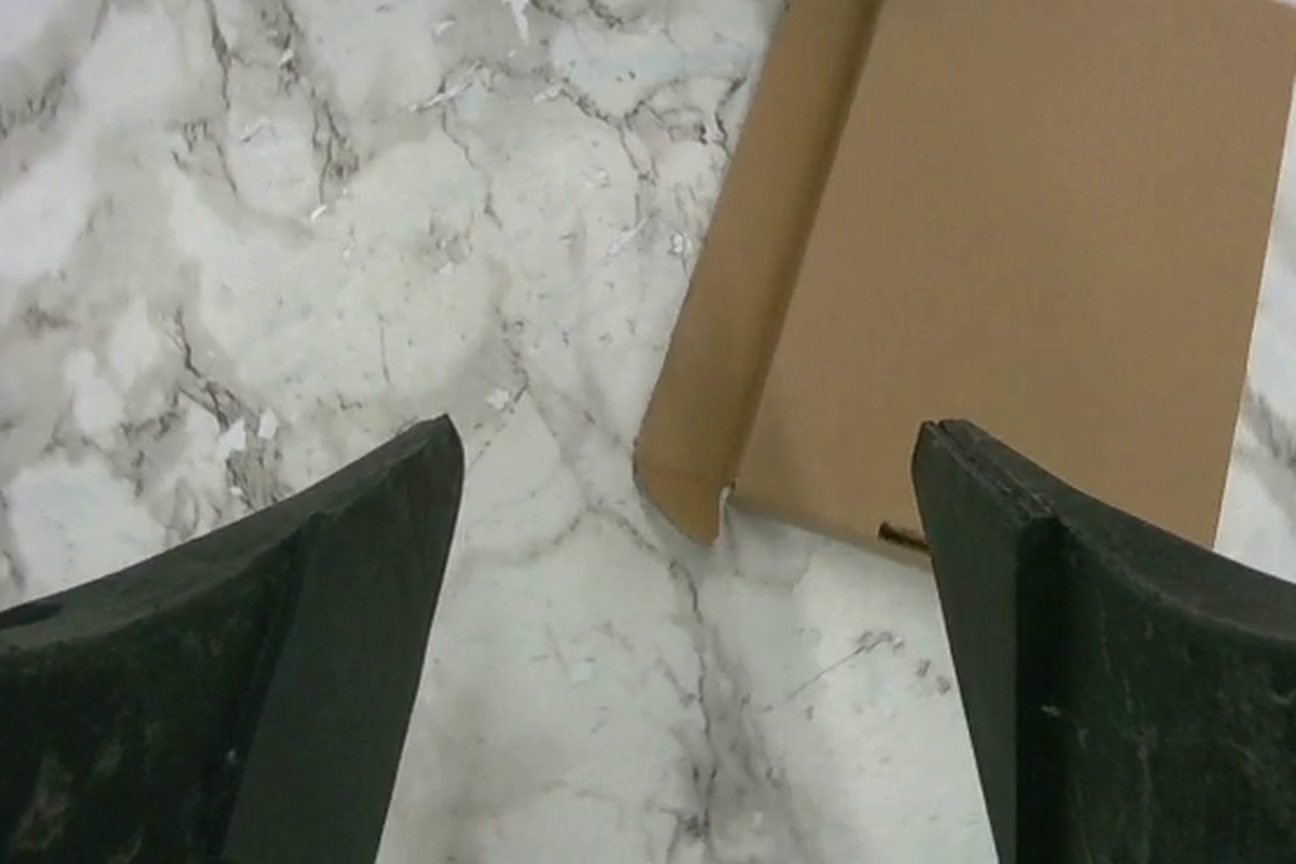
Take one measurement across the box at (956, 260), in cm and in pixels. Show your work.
Real size ≈ 16.2 cm
Edges: (725, 183), (1246, 357)
Size in the image = √((1246 - 725)² + (357 - 183)²) = 549 px
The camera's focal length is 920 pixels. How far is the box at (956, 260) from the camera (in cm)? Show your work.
Distance from the camera = focal length · real size / size in the image = 920 · 16.2 / 549 = 27.1 cm
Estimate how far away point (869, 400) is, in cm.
25.1
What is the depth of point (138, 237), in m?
0.279
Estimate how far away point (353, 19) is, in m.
0.300
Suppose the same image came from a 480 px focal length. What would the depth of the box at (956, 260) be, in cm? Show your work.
Distance from the camera = focal length · real size / size in the image = 480 · 16.2 / 549 = 14.2 cm
